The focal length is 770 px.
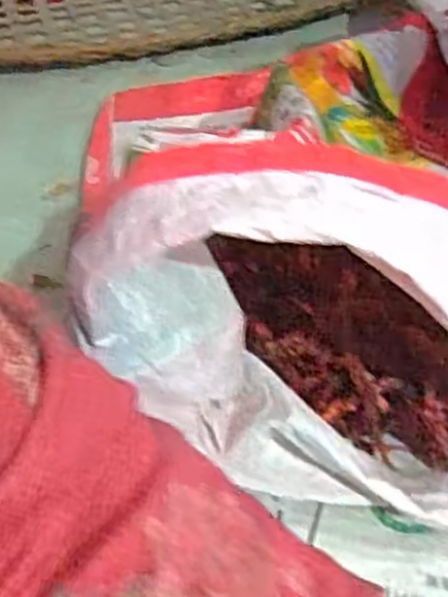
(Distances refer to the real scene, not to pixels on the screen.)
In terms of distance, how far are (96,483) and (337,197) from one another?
18.0 cm

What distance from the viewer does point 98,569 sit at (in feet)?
0.956

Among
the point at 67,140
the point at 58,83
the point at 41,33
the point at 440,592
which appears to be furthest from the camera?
the point at 41,33

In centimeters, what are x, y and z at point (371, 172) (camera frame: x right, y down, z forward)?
(7.6, -6.5, 39.1)

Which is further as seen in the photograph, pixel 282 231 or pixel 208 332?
pixel 208 332

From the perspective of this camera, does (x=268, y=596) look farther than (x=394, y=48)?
No

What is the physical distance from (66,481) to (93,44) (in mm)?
1016

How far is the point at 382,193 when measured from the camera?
1.272 ft

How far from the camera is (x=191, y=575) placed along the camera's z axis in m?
0.295

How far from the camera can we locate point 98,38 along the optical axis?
46.91 inches

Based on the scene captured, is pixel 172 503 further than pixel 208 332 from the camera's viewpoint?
No

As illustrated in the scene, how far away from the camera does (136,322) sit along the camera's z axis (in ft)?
1.490

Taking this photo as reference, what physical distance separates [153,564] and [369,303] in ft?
1.152

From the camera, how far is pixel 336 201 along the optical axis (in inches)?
14.75

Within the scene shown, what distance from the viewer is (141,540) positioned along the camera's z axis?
29.2 centimetres

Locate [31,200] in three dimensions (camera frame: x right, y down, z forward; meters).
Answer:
(-0.230, -0.118, 0.914)

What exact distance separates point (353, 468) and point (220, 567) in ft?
0.768

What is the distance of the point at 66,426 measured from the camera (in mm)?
285

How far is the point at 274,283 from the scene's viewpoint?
2.086 feet

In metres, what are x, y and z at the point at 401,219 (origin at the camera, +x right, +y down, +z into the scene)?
(0.089, -0.040, 0.385)

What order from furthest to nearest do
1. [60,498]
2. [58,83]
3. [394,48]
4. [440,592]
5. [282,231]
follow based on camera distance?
[58,83] > [394,48] > [440,592] > [282,231] > [60,498]

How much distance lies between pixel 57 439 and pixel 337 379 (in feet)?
1.092

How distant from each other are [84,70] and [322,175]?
2.626 ft
